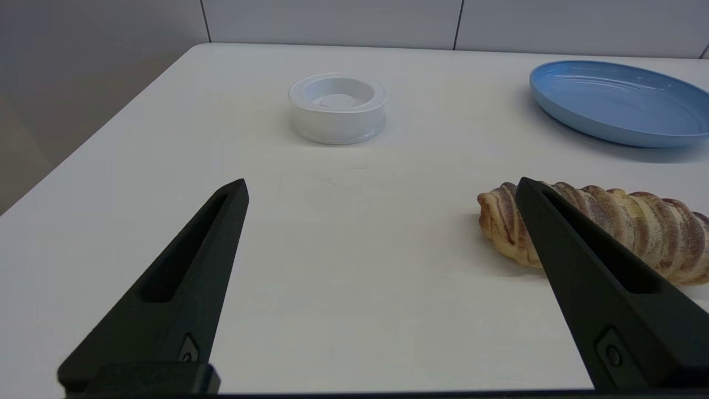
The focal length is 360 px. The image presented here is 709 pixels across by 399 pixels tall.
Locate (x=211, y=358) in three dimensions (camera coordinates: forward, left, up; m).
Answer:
(0.195, 0.081, -0.085)

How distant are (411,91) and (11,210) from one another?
0.41 metres

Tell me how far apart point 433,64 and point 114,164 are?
0.43 m

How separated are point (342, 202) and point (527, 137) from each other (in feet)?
0.72

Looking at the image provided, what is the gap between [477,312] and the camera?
220 mm

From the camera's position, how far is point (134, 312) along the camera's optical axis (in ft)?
0.23

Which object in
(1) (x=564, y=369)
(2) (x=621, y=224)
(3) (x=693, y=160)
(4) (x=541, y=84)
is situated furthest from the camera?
(4) (x=541, y=84)

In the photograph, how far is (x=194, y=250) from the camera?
0.295ft

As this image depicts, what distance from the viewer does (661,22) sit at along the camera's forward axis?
21.53 inches

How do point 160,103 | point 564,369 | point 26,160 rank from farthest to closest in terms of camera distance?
point 26,160, point 160,103, point 564,369

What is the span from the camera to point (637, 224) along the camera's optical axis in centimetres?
22.2

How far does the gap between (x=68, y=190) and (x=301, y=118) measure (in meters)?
0.21

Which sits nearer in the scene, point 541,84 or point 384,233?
point 384,233

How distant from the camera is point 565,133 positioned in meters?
0.39

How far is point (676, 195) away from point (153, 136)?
19.49 inches

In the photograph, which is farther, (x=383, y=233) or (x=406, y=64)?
(x=406, y=64)

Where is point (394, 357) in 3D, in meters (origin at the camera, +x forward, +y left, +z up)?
(0.198, -0.019, -0.085)

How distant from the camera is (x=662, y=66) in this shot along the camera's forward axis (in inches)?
21.66

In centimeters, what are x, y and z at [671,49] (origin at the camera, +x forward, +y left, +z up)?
(57.2, -50.2, 25.0)

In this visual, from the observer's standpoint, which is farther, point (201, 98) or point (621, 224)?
point (201, 98)

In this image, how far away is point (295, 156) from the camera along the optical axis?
34.3 cm

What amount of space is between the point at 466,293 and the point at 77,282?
252mm

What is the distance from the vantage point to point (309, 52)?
55.5 centimetres
